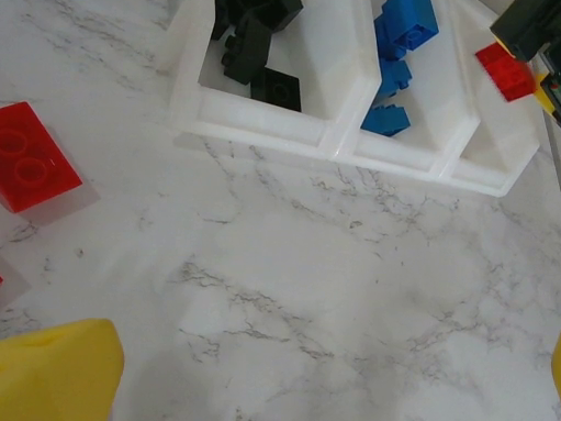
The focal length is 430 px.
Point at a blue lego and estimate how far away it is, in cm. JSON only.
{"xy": [407, 11], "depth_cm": 36.2}
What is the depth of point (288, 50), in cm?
34.9
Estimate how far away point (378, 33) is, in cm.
38.5
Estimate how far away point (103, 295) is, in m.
0.228
